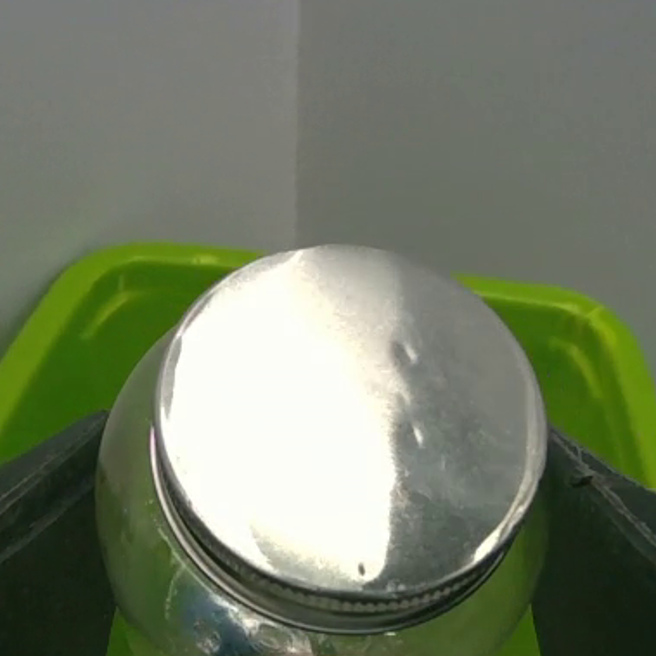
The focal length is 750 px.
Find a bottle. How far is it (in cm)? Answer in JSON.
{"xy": [324, 447], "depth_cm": 10.0}
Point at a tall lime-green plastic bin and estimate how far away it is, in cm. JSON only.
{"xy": [122, 296], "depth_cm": 39.8}
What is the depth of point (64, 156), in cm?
36.4
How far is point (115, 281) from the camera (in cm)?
39.3
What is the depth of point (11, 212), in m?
0.348
